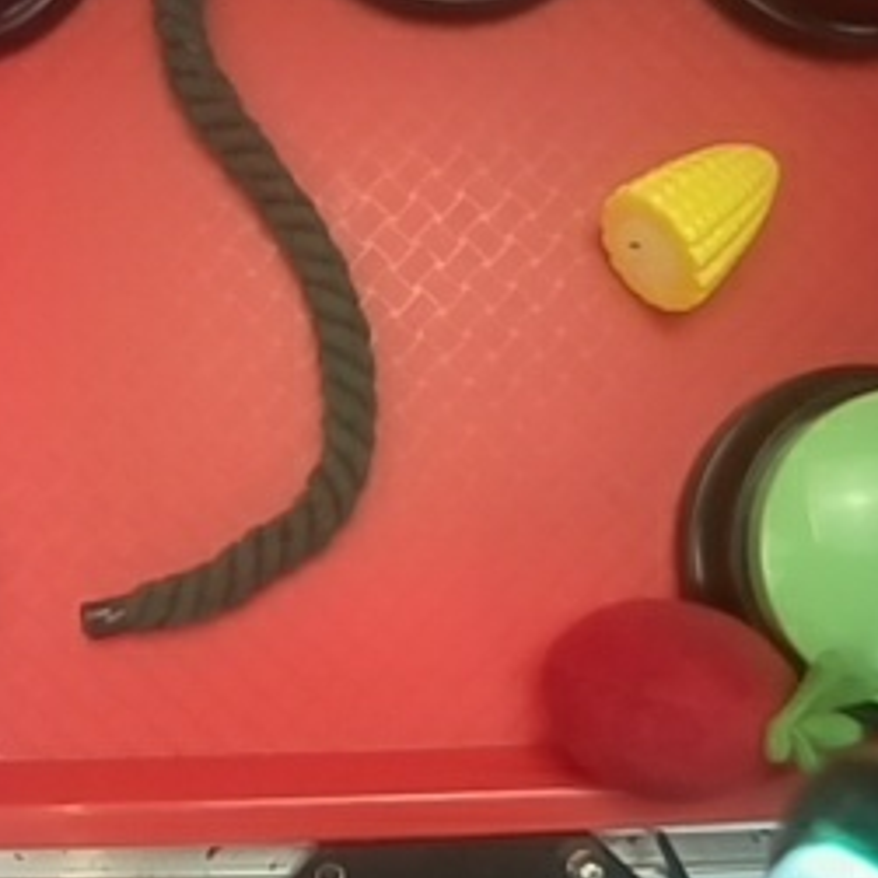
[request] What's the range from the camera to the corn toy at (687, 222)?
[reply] 25 centimeters.
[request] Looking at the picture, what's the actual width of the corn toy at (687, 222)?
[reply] 3 centimeters.
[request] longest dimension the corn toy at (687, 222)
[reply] 4 centimeters.
